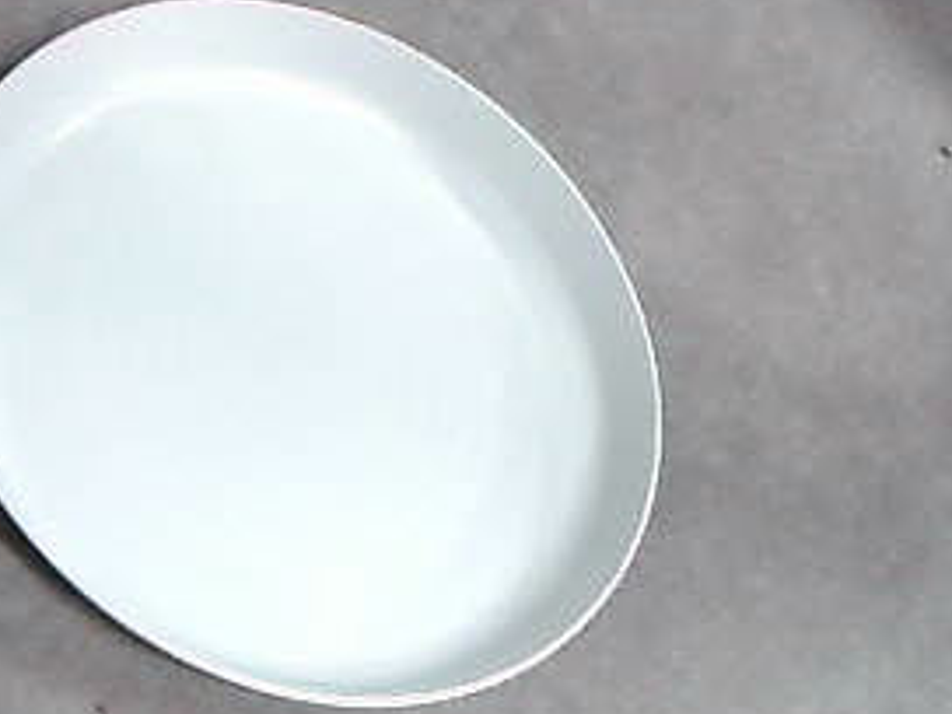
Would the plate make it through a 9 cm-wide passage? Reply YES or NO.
NO

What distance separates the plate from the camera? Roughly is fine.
From the lens, the plate is about 39 cm away.

